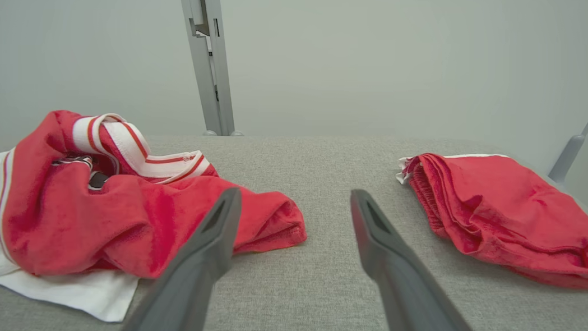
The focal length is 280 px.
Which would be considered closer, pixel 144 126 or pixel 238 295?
pixel 238 295

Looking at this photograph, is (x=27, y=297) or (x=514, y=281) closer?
(x=27, y=297)

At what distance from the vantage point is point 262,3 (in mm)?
580

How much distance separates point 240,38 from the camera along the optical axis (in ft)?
2.018

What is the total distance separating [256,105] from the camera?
695 millimetres

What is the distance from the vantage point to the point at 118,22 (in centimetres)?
59.2

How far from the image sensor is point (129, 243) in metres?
0.173

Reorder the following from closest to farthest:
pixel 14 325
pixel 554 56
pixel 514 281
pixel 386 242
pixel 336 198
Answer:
pixel 386 242
pixel 14 325
pixel 514 281
pixel 336 198
pixel 554 56

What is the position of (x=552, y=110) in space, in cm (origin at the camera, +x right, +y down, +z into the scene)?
(65.6, -13.9, 70.3)

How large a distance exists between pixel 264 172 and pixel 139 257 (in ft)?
0.564

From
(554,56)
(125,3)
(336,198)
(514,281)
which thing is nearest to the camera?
(514,281)

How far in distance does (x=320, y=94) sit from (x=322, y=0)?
197 mm

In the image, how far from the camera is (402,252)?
0.252 feet

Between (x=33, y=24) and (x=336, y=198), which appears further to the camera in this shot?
(x=33, y=24)

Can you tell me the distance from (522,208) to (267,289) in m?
0.229

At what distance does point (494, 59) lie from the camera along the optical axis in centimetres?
63.8

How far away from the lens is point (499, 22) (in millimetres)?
600

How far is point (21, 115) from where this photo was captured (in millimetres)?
698

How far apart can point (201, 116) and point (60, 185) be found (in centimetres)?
54.0

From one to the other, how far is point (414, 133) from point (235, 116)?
466 mm

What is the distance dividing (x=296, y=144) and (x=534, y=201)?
0.902 feet

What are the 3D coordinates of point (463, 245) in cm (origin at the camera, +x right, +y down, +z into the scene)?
(12.6, 5.9, 20.6)

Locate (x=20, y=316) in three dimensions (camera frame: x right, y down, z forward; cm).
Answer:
(-18.9, 10.4, 17.4)
